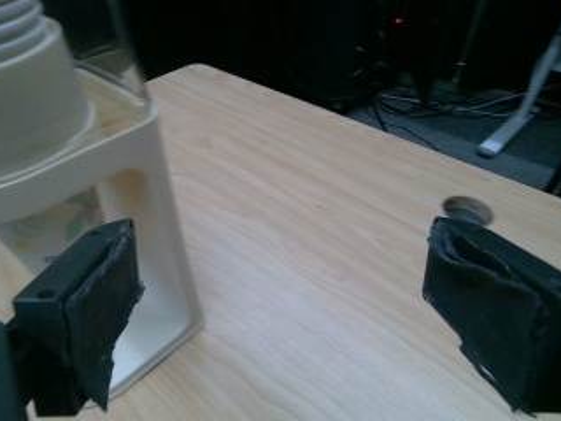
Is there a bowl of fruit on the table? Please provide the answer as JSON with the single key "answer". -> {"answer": "no"}
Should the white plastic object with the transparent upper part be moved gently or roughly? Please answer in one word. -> Gently
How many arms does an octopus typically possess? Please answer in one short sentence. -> An octopus typically possesses eight arms.
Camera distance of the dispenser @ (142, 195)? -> 216mm
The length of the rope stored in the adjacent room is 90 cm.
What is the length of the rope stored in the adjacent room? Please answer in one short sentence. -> The rope is 90 cm long.
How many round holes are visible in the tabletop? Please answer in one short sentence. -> There is one round hole visible in the tabletop.
